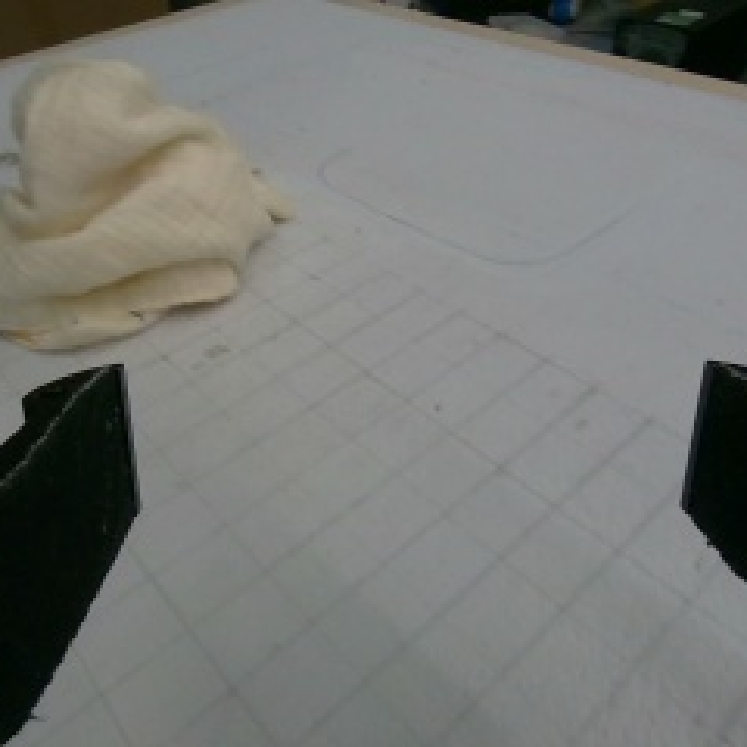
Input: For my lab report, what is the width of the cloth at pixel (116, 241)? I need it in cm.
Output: I'd say 8.5cm.
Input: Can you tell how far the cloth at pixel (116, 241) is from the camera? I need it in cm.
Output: Approximately 24.1cm.
